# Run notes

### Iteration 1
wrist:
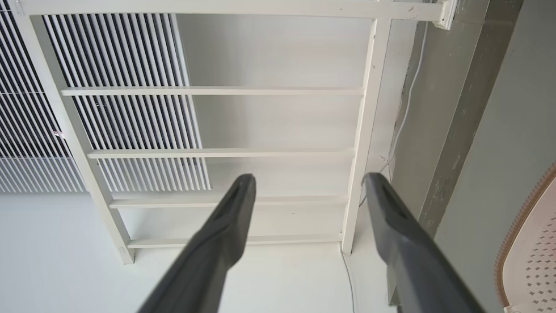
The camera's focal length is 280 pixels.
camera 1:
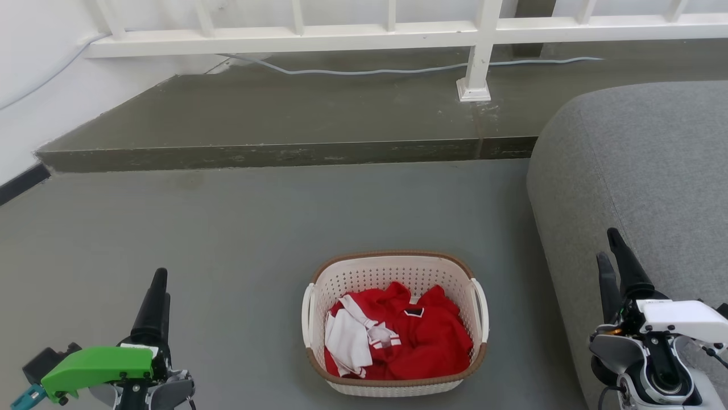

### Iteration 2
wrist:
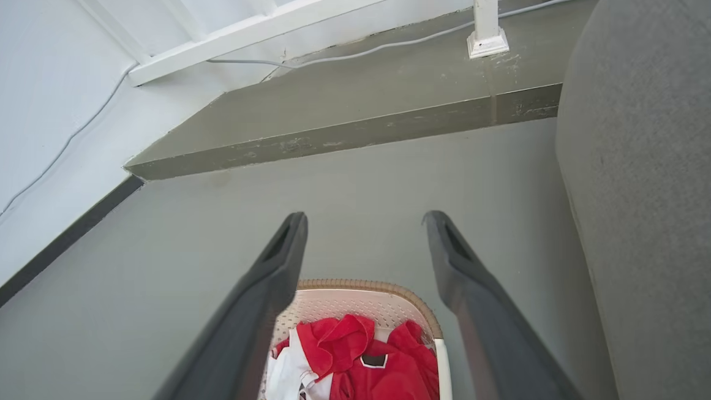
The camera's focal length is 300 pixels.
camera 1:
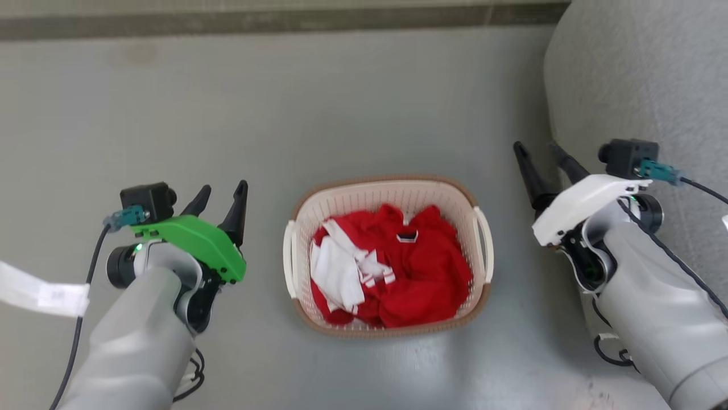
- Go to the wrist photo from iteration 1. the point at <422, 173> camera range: 0.765 m
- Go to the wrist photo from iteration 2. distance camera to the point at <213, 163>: 0.778 m
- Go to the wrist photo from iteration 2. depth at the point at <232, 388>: 0.057 m
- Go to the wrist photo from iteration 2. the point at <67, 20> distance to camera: 0.617 m
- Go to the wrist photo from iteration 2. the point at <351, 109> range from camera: 0.616 m
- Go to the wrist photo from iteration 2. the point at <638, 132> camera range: 0.191 m
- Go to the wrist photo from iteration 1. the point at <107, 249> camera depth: 1.086 m
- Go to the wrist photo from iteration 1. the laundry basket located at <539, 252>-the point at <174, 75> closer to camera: the laundry basket located at <539, 252>
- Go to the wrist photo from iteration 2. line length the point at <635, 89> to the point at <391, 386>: 0.347 m
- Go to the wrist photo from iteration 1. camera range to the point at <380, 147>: 1.047 m
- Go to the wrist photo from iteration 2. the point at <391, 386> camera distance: 0.329 m
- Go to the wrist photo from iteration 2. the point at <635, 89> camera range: 0.195 m
